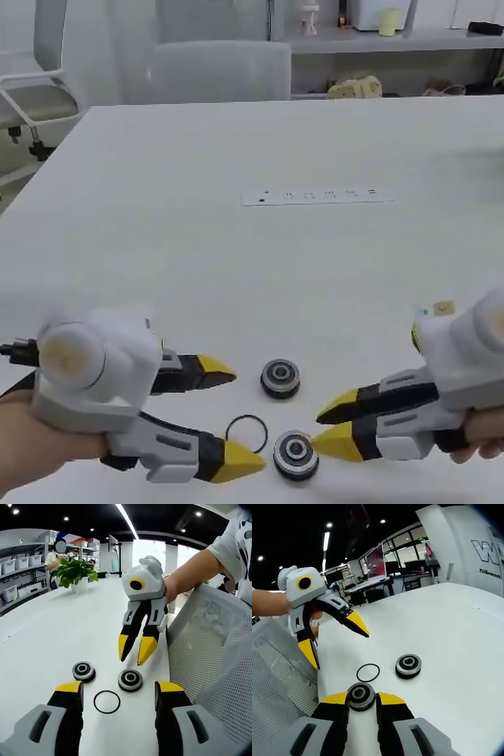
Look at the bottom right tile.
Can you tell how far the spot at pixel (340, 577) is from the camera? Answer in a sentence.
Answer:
Seen from the camera, the spot at pixel (340, 577) lies at a depth of 3.130 m.
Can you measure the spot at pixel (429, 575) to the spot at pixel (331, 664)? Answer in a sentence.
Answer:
The straight-line distance between the spot at pixel (429, 575) and the spot at pixel (331, 664) is 2.424 m.
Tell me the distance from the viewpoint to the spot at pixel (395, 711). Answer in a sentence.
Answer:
Relative to the camera, the spot at pixel (395, 711) sits at a depth of 0.065 m.
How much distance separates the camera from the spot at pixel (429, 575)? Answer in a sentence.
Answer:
Looking through the camera, the spot at pixel (429, 575) is about 1.948 m away.
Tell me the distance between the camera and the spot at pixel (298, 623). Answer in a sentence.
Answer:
From the lens, the spot at pixel (298, 623) is about 0.156 m away.
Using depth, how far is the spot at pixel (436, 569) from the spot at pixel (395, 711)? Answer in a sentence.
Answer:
The spot at pixel (395, 711) lies at a distance from the spot at pixel (436, 569) of about 2.576 m.
